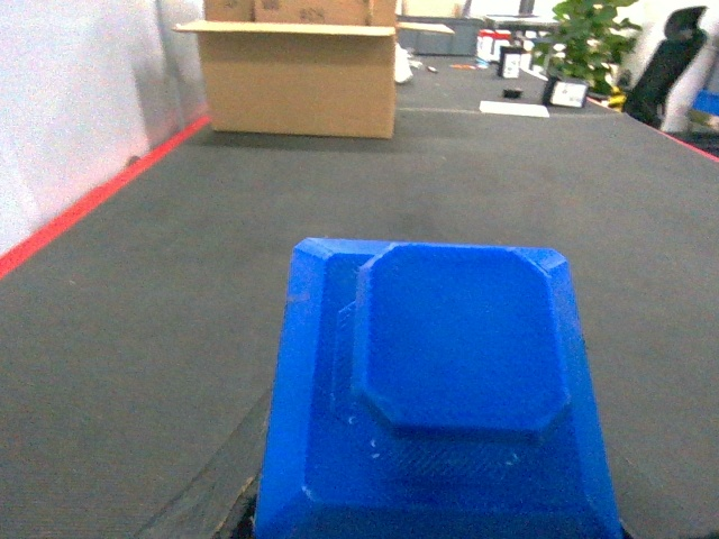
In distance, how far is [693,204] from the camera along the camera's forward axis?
84.5 cm

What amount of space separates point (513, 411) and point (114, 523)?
356 mm

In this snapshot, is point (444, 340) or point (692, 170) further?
point (692, 170)

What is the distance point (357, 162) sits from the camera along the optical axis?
986 millimetres

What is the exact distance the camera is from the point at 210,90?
1.098 meters

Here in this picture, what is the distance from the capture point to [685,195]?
34.81 inches

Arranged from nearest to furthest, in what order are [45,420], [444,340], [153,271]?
[444,340], [45,420], [153,271]

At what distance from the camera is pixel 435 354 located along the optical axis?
62mm

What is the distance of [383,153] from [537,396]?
103.2 centimetres

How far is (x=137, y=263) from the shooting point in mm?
609

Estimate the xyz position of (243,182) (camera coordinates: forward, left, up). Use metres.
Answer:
(0.872, 0.242, 0.188)

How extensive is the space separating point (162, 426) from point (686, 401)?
0.473m

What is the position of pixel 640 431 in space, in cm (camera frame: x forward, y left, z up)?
(39.0, -23.4, -13.1)

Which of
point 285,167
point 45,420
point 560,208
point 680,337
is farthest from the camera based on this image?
point 285,167

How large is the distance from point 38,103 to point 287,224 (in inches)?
16.49

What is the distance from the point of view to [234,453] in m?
0.069

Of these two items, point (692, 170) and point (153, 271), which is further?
point (692, 170)

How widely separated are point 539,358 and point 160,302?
0.545 meters

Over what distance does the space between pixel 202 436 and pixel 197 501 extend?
34.8 centimetres

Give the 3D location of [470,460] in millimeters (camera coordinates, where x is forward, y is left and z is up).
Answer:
(60, -13, -24)

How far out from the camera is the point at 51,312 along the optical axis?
51.4cm

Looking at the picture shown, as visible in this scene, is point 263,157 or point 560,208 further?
point 263,157

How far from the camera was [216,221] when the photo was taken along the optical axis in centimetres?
72.4
